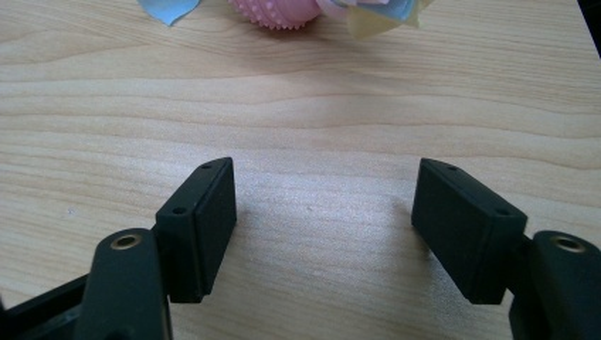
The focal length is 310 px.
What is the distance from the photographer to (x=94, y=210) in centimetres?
10.7

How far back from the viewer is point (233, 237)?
103mm

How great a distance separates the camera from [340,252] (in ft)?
0.33

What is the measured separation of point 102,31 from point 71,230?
0.10 meters

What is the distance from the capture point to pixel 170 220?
6.2cm

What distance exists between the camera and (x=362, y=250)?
0.10 m

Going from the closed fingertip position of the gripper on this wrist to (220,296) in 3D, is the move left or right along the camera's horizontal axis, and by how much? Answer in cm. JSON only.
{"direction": "left", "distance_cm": 3.3}

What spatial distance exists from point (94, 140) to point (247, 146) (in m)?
0.06

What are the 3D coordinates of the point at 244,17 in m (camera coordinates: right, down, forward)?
(-0.029, -0.078, 0.158)

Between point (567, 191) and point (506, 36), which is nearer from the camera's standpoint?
point (567, 191)

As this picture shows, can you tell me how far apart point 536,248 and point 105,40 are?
0.609ft

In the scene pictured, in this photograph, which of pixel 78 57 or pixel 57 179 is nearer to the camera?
pixel 57 179

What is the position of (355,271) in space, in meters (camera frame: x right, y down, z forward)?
(0.017, 0.032, 0.097)

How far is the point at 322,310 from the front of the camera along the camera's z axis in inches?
3.62

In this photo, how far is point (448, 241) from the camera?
0.248 feet

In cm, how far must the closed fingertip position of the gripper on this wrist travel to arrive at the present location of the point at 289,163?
1.6

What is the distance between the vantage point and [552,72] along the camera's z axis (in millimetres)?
140

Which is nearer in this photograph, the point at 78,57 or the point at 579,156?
the point at 579,156

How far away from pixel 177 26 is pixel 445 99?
0.438 feet

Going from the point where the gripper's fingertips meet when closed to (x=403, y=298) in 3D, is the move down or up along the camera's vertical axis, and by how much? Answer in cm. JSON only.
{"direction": "down", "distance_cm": 3.3}

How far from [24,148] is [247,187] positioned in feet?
0.30

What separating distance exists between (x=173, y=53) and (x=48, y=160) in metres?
0.07

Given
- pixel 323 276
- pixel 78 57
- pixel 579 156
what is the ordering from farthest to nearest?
pixel 78 57 → pixel 579 156 → pixel 323 276

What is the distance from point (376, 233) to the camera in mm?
104

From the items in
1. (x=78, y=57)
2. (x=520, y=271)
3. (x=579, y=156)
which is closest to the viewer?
(x=520, y=271)

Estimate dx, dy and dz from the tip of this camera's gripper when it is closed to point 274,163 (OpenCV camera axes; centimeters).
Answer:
(-1.9, -0.9, 0.4)

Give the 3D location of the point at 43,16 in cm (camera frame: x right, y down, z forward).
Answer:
(-13.4, -8.0, 15.9)
